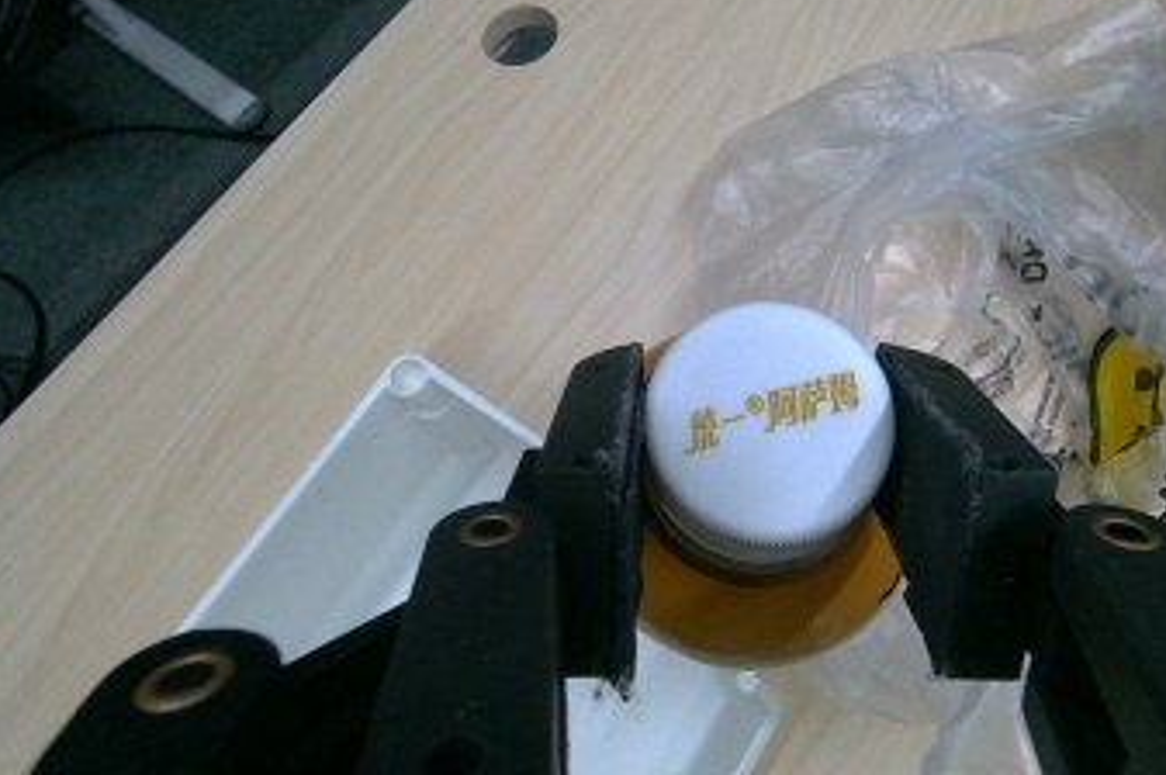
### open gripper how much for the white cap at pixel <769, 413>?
Approximately 0.030 metres.

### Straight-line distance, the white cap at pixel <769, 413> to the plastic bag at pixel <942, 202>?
Approximately 0.317 metres.

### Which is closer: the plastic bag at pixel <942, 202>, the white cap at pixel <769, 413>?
The white cap.

